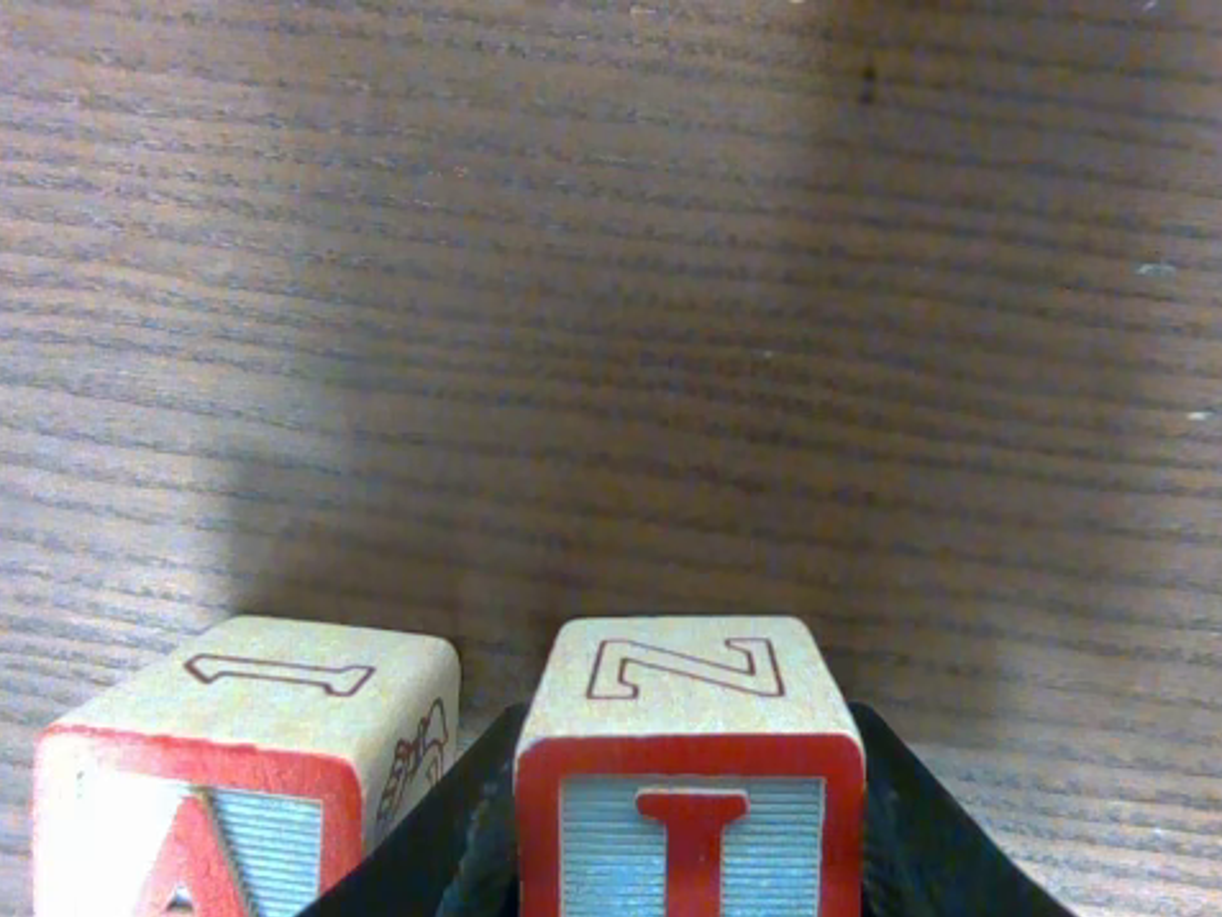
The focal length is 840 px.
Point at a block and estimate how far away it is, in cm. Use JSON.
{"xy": [687, 754], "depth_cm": 7.2}
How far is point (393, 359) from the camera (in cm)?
9.7
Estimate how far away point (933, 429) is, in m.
0.097
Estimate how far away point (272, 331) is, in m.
0.097
